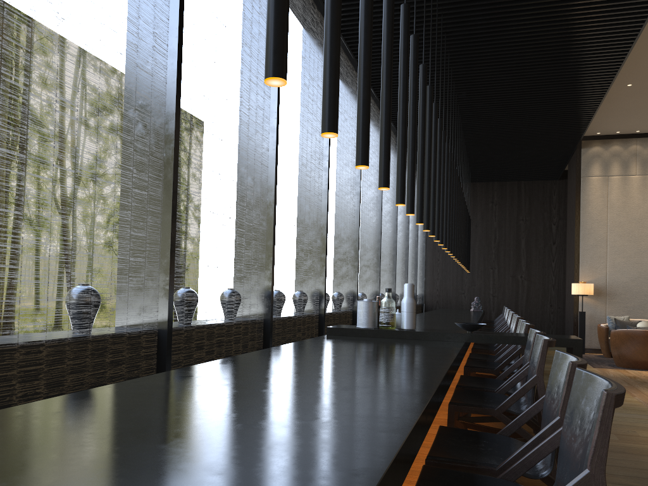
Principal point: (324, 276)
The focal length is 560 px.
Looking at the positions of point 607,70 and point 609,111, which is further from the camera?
point 609,111

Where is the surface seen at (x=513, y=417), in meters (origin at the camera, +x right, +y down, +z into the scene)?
(1.17, 0.88, 3.47)

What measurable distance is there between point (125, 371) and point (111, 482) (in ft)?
6.67

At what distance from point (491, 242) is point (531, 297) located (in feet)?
5.52

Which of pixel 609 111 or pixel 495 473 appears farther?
pixel 609 111

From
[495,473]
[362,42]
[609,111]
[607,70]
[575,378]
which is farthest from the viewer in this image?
[609,111]

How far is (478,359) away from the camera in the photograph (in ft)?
16.1

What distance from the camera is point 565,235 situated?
44.9 ft

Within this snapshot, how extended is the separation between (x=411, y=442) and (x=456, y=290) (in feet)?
44.0

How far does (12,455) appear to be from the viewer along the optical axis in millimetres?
1059

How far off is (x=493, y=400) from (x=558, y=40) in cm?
493

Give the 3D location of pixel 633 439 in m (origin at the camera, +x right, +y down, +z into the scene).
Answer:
(2.29, 1.21, 4.15)

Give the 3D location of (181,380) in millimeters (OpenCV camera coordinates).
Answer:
(-504, 367, 1978)

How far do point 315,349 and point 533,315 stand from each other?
11898mm

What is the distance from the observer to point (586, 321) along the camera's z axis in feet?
35.2

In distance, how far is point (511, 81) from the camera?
7.61 m

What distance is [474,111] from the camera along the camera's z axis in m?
8.85

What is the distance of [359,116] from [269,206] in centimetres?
220

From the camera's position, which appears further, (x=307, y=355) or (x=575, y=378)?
(x=307, y=355)

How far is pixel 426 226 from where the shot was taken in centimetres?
482

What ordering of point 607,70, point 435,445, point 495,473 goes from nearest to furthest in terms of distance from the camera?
1. point 495,473
2. point 435,445
3. point 607,70

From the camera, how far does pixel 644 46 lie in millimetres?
6951

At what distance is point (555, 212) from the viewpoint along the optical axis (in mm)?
13761
